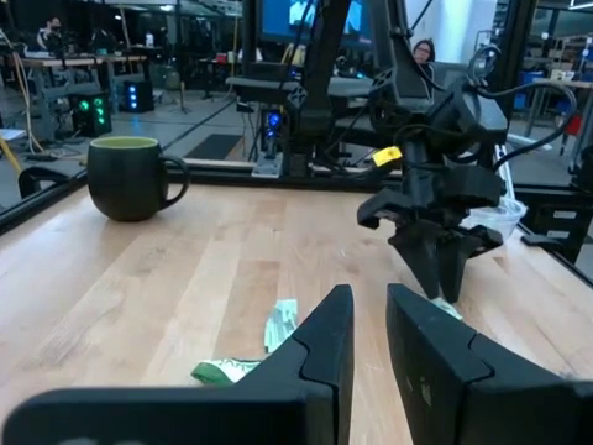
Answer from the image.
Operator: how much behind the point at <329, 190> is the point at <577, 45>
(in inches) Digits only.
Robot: 124.1
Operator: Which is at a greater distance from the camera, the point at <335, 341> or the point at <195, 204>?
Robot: point at <195, 204>
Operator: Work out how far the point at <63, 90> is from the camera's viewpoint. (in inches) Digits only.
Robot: 149.0
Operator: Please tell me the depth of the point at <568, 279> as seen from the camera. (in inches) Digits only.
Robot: 18.5
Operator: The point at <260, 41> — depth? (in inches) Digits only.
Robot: 45.4
